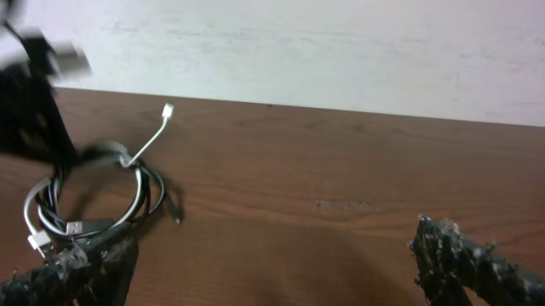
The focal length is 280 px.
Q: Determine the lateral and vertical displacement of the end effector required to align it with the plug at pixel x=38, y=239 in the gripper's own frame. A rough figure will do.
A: left by 24 cm / down by 12 cm
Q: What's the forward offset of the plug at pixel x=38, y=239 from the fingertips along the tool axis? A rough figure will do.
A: about 14 cm
